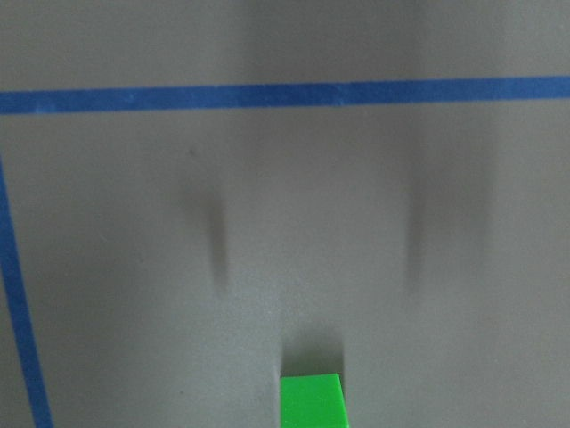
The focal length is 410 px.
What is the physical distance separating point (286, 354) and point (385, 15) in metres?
0.173

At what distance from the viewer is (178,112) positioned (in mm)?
189

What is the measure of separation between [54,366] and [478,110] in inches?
9.92

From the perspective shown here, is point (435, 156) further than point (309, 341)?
No

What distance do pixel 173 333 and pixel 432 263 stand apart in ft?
0.458

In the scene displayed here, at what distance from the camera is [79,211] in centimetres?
20.0

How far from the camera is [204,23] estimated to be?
17.9 cm

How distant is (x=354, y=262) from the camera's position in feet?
0.688

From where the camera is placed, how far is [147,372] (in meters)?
0.223

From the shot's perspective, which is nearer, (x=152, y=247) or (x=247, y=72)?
(x=247, y=72)

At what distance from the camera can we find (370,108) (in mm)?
191

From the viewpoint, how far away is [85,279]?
209 mm

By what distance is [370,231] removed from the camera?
0.206 meters

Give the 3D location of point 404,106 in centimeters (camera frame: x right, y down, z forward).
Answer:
(5.5, -4.9, 19.1)

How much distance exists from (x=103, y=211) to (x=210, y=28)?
0.326ft

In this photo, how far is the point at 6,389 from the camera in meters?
0.223

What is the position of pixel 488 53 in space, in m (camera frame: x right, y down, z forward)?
(0.091, -0.072, 0.186)

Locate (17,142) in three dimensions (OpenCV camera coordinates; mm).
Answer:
(-124, -33, 190)

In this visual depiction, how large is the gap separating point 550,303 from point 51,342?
0.872ft
